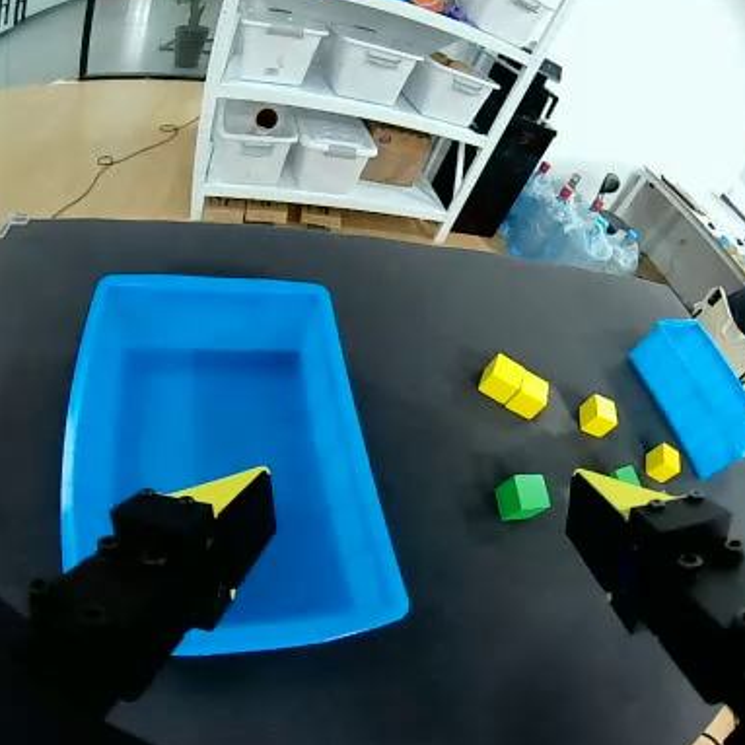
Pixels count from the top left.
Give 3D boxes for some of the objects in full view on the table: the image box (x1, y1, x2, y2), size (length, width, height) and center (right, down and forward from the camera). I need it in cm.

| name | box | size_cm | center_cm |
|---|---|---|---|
| green cube | [496, 475, 550, 521] | [3.3, 3.2, 2.9] | [11.5, 10.5, 30.4] |
| yellow cube | [479, 354, 525, 405] | [3.6, 2.8, 3.0] | [11.8, 0.9, 37.5] |

